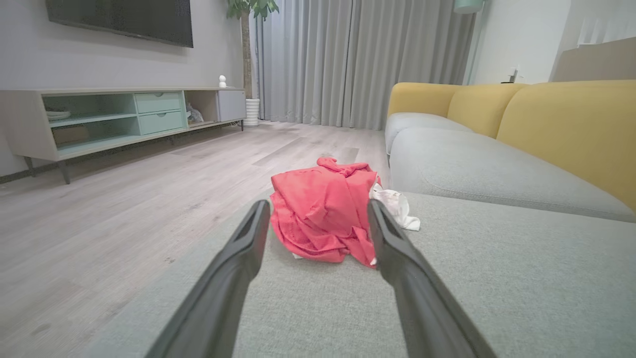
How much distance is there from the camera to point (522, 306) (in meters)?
0.229

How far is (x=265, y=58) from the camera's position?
3602mm

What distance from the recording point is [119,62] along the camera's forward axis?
1767 mm

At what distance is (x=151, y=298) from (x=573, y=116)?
137.5 centimetres

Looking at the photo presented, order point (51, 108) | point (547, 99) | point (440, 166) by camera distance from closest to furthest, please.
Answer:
point (440, 166)
point (547, 99)
point (51, 108)

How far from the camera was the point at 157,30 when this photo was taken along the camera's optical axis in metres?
1.933

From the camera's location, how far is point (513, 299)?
0.775 feet

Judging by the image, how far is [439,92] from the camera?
8.243 feet

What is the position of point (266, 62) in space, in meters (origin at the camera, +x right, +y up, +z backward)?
(-0.787, 1.913, -3.622)

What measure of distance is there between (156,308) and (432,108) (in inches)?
114.48

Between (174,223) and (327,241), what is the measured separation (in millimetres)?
968

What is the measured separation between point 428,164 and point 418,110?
214.9 centimetres

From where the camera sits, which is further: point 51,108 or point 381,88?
point 381,88

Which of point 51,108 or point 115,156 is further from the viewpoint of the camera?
point 115,156

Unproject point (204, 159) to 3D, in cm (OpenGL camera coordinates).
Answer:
(-86.9, 22.9, -184.2)

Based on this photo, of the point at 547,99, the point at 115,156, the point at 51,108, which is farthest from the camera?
the point at 115,156

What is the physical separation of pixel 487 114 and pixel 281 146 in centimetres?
167.8

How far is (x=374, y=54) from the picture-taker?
3.283 m

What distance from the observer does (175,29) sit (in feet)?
6.865

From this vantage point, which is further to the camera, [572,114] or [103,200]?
[103,200]

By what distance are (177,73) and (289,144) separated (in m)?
1.274

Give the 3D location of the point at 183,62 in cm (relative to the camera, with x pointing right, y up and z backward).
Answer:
(-133.5, 125.9, -234.5)

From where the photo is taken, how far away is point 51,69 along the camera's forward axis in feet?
4.499
